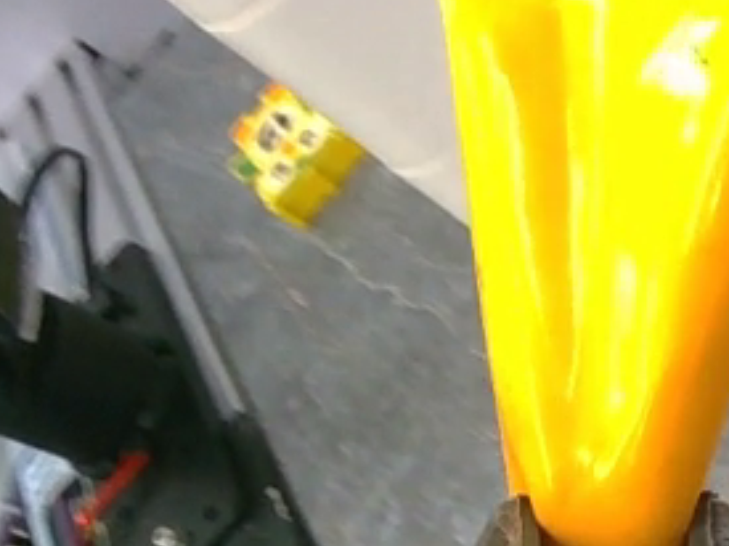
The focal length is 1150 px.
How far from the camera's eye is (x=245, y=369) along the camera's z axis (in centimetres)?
52.0

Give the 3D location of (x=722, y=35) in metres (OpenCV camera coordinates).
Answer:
(0.036, -0.024, 0.113)

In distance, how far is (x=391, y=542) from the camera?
0.415 meters

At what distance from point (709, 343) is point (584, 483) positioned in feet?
0.071

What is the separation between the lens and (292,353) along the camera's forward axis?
502 millimetres

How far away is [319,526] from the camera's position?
444mm

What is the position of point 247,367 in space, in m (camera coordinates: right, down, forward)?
(-0.047, 0.042, 0.519)

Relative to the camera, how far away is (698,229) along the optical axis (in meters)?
0.116

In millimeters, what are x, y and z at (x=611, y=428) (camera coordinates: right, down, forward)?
(27, 17, 123)

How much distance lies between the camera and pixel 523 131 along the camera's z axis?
0.123 meters

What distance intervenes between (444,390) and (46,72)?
45.6 centimetres

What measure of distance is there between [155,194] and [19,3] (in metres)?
0.198

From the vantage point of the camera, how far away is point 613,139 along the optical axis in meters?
0.119

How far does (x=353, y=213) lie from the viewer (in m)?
0.517

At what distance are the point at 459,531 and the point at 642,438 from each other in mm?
282

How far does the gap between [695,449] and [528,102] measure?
0.042m

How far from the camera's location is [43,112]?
77.1 cm

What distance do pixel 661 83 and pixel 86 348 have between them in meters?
0.409
